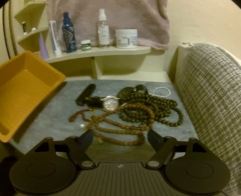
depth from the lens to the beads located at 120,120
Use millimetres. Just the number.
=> 216
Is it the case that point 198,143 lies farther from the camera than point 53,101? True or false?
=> False
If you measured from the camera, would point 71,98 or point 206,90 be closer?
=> point 206,90
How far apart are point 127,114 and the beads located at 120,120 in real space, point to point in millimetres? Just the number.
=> 18
